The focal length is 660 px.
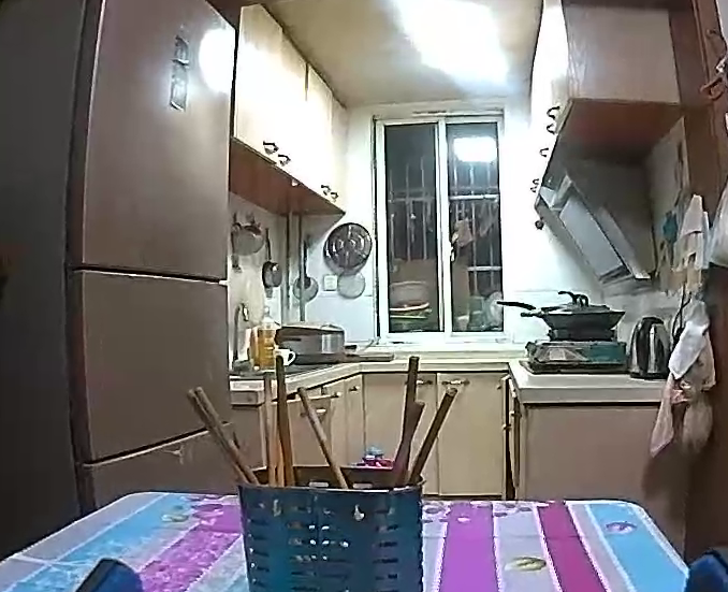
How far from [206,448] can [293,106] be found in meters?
1.94

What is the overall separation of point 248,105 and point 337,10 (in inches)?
26.54

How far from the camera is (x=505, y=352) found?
11.511ft

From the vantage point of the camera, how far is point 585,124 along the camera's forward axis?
2098 millimetres

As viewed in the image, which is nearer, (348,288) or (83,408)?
(83,408)

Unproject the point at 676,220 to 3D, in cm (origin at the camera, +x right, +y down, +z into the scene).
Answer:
(105.3, -28.0, 205.7)

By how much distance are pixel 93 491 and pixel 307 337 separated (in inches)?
89.84

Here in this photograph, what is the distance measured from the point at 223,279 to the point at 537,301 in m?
2.48

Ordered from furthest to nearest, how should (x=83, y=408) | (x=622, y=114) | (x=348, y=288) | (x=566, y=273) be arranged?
(x=348, y=288) > (x=566, y=273) > (x=622, y=114) > (x=83, y=408)

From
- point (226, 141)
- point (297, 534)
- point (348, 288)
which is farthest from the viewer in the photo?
point (348, 288)

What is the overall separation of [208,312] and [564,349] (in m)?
1.40

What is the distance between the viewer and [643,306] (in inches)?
96.71

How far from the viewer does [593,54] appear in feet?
6.12

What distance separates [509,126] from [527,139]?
0.470 feet

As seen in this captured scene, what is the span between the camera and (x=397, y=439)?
338.7 cm

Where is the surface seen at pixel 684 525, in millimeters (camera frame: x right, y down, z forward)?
(973, 681, 1743)

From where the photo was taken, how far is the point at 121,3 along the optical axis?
1.18m

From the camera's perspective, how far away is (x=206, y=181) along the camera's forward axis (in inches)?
60.63

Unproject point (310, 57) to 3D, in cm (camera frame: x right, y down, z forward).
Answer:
(-28.2, -121.9, 320.7)

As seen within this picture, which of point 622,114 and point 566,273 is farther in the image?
point 566,273

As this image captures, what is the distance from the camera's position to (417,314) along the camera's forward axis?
3.99 metres

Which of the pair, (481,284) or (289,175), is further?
(481,284)

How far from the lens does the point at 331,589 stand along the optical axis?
47.3cm
